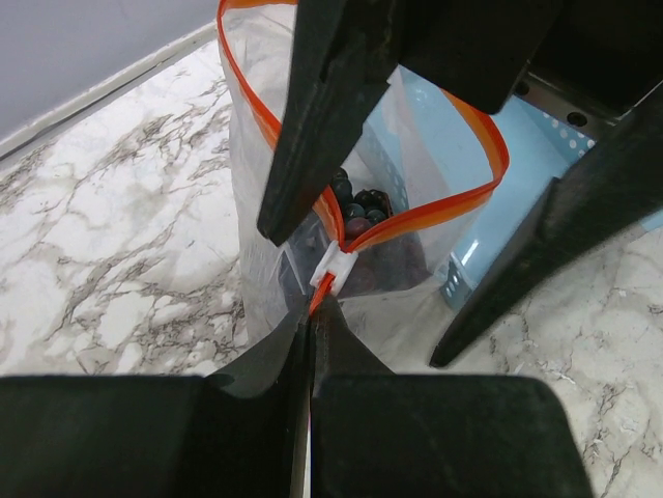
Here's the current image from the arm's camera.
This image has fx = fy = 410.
Q1. Of the two, the point at [490, 40] and the point at [80, 127], which one is farther back?
A1. the point at [80, 127]

Q2. Find the depth of the point at [57, 106].
A2. approx. 0.493 m

Q3. Kindly provide the distance between the point at [436, 52] and the point at [217, 117].
A3. approx. 0.400 m

Q4. Distance of the point at [269, 63] from the lens?
A4. approx. 0.508 m

